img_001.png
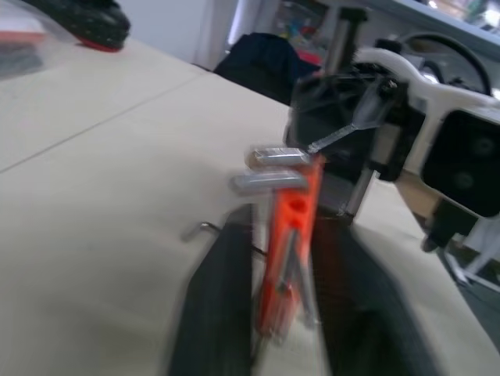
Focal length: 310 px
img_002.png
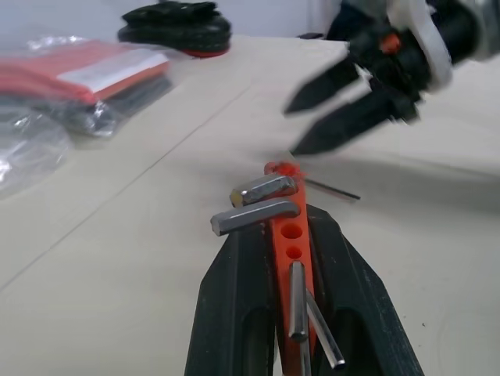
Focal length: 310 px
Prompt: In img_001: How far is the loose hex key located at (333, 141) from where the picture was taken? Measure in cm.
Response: That's 8.8 cm.

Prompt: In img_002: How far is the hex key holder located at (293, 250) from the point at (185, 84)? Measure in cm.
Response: Roughly 46.3 cm.

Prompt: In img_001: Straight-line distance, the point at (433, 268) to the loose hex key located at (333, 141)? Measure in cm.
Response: Around 28.1 cm, point to point.

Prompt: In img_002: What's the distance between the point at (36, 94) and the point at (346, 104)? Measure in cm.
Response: Roughly 33.2 cm.

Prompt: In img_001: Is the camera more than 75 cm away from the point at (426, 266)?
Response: no

